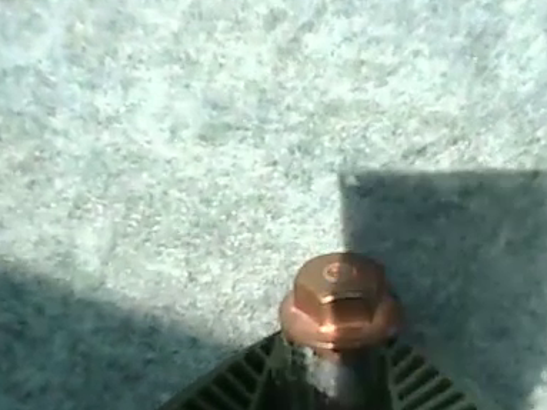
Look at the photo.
Relative to the camera, the copper bolt near (342, 300) sits at a depth of 10 cm.
From the lens, the spot at (354, 179) is about 10 cm away.
Measured point to point, the spot at (354, 179) and the copper bolt near (342, 300) are 2 cm apart.
The estimated depth of the spot at (60, 249) from the camera is 11 cm.
The spot at (12, 350) lies at roughly 12 cm from the camera.
Seen from the camera, the spot at (132, 246) lies at a depth of 11 cm.
